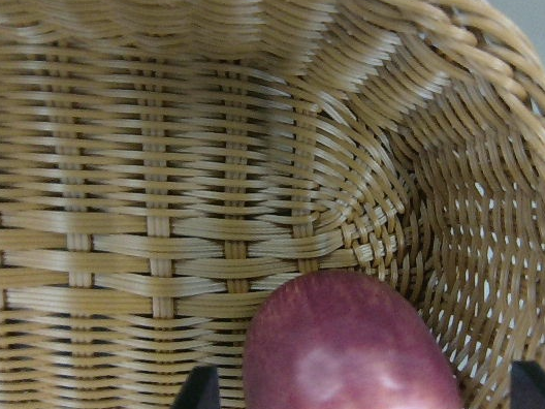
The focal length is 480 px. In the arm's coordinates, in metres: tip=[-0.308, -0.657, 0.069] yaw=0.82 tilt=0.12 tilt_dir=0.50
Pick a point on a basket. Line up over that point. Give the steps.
Basket: at (224, 126)
Where the gripper would land: (361, 374)
Error right in the image ~ -0.046 m
Error up in the image ~ 0.083 m
Image right, in the arm's axes = (cos(yaw), sin(yaw)) = (cos(0.82), sin(0.82)) = (0.682, 0.731)
Image up, in the arm's axes = (-sin(yaw), cos(yaw)) = (-0.731, 0.682)
Move = error right * image right + error up * image up = -0.046 * (0.682, 0.731) + 0.083 * (-0.731, 0.682) = (-0.092, 0.023) m
Target = tip + move = (-0.308, -0.657) + (-0.092, 0.023) = (-0.400, -0.634) m
Distance to move = sqrt((-0.092)**2 + 0.023**2) = 0.095 m
Lined up already (within 0.02 m)? 0.095 >= 0.02, so no
